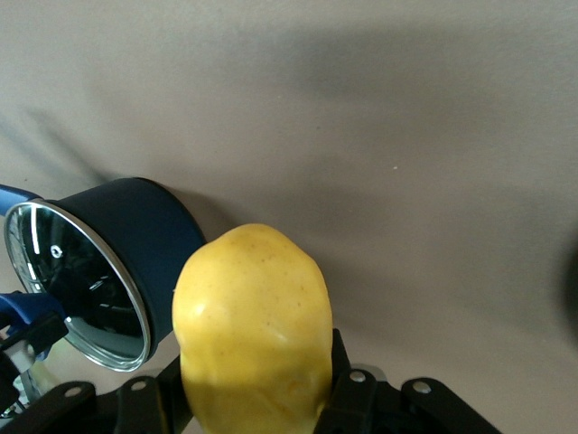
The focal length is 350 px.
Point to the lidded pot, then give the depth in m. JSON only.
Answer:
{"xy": [135, 244], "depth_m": 0.274}

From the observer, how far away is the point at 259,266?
0.108 m

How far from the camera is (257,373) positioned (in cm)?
10.3

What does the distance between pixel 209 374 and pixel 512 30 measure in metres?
0.206

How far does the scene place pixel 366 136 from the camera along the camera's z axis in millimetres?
227

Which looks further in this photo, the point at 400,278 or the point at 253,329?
the point at 400,278

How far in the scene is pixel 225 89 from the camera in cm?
26.1

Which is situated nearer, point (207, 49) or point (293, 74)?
point (293, 74)

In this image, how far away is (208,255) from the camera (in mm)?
112

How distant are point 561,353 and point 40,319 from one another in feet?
1.328

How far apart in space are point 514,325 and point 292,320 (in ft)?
0.661

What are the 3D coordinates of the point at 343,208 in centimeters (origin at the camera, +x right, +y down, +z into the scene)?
(3.8, -0.7, 25.6)

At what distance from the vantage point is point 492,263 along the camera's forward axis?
22.3 cm

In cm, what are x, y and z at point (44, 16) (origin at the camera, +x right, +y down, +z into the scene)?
(-22.3, -18.2, 31.4)

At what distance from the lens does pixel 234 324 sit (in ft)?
0.333

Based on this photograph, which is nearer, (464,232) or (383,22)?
(383,22)

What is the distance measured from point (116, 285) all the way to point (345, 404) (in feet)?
0.831

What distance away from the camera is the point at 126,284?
0.257m

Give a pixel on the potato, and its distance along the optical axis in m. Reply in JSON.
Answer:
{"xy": [254, 325], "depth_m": 0.102}
